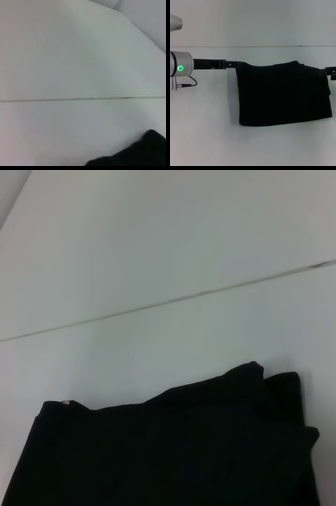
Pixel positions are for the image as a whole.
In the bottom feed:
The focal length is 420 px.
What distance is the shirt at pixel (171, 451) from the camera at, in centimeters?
about 33.3 cm
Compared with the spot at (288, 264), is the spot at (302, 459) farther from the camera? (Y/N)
N
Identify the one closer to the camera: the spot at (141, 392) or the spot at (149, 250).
the spot at (141, 392)
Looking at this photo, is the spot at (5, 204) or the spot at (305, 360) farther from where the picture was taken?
the spot at (5, 204)
